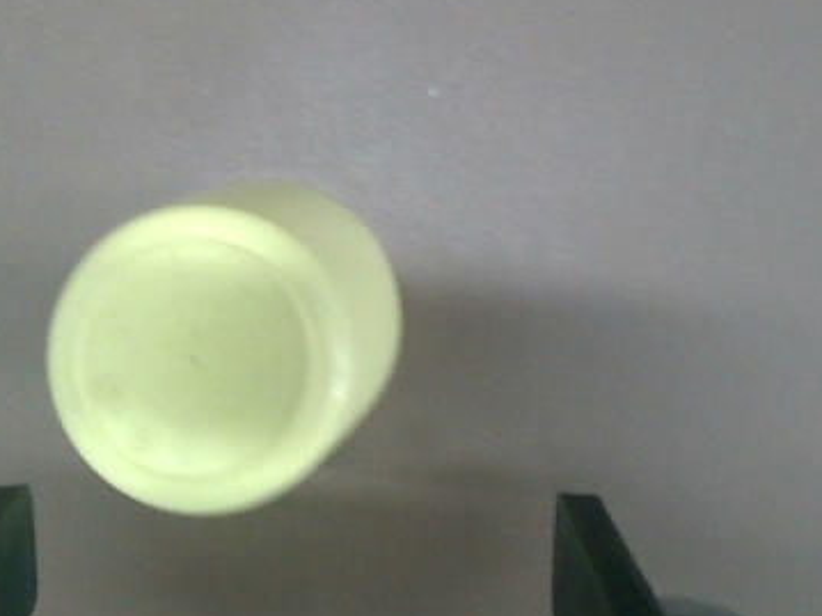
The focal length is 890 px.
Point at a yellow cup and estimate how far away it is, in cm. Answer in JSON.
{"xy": [225, 333], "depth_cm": 15.5}
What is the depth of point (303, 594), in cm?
23.8
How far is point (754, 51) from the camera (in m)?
0.244
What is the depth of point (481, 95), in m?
0.245
